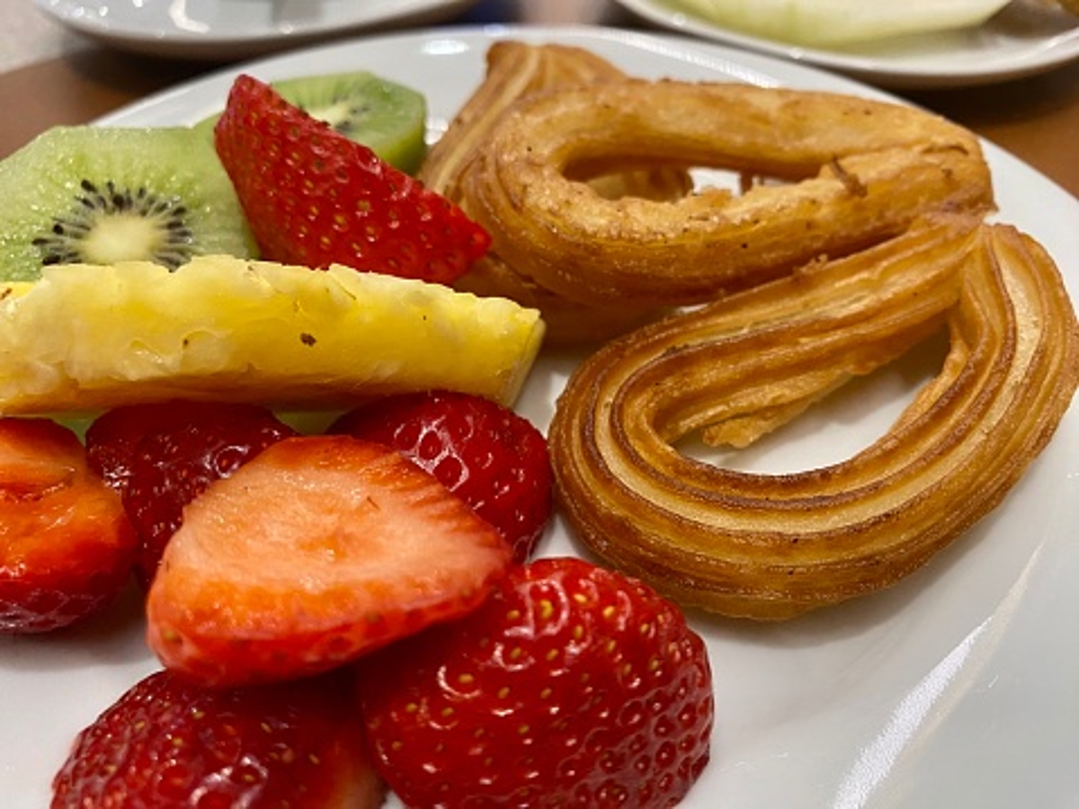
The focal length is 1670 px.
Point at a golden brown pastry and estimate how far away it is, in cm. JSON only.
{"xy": [710, 228], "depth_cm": 24.1}
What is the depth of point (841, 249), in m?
0.247
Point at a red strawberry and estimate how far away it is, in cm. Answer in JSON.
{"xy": [314, 562], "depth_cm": 18.8}
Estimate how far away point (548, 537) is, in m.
0.231
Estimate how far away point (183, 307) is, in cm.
20.0
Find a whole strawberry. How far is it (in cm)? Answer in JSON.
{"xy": [334, 194], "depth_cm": 23.5}
